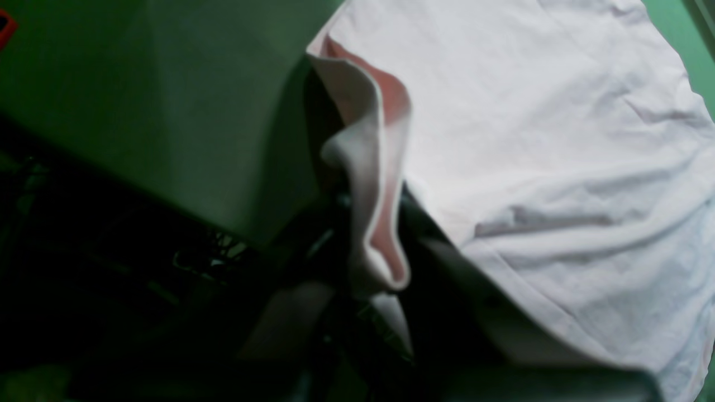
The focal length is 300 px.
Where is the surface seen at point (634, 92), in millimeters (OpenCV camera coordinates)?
(314, -130, 346)

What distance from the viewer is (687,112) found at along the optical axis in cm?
38.5

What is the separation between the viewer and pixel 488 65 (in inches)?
10.66

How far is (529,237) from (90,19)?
35.6 cm

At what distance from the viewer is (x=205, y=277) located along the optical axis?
81.8cm

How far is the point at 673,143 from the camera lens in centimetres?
37.0

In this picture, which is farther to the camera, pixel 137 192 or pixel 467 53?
pixel 467 53

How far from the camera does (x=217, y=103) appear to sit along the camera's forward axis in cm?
19.5

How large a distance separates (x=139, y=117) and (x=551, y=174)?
1.095ft

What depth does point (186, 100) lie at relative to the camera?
7.46 inches

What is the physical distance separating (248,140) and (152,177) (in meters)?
0.06

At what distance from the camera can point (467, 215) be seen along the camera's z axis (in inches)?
9.91

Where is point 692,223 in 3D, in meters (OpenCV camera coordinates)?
(0.421, 0.025, 0.380)

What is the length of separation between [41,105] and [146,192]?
0.07m

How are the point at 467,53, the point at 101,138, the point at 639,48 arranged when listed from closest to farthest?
the point at 101,138 → the point at 467,53 → the point at 639,48

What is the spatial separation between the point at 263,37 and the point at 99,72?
99mm

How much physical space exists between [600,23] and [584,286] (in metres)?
0.28

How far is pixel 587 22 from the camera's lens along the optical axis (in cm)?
32.0

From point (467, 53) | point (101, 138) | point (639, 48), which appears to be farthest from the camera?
point (639, 48)

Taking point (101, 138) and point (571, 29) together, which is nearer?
point (101, 138)

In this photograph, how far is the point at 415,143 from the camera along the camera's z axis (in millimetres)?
241

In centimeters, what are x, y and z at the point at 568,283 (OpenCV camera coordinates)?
(19.8, 7.6, 29.2)
